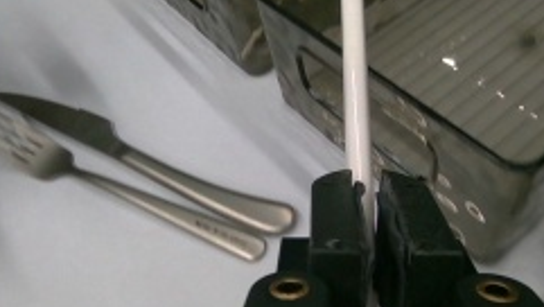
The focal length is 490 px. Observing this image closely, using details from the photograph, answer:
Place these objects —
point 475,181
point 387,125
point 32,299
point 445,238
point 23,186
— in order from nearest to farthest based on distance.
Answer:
point 445,238
point 475,181
point 387,125
point 32,299
point 23,186

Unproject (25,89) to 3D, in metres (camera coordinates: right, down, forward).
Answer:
(-0.162, -0.042, 0.341)

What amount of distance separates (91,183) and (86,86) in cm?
8.1

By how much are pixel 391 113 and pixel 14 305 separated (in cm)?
20.0

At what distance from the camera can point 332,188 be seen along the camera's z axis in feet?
0.296

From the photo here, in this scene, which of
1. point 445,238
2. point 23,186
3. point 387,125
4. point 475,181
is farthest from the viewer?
point 23,186

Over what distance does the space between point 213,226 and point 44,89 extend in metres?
0.172

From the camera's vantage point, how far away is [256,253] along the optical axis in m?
0.230

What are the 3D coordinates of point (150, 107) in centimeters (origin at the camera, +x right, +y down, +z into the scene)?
(-7.3, -2.8, 30.7)

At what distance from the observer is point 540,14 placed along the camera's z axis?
0.942 ft

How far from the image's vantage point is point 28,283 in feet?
0.821

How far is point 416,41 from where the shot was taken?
0.294m

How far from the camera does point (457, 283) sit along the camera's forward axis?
0.067 metres

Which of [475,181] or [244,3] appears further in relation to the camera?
[244,3]

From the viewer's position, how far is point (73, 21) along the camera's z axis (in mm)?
378

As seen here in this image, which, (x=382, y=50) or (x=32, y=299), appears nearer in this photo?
(x=32, y=299)

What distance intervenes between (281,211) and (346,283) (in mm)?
166

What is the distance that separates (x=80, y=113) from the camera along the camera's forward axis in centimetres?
31.3

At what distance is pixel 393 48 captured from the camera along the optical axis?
29.4 cm

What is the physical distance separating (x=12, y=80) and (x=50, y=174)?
0.100 meters

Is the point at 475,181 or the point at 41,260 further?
the point at 41,260

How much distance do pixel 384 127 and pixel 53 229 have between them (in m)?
0.182

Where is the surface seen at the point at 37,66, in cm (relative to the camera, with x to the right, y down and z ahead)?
(-15.9, -5.9, 35.3)
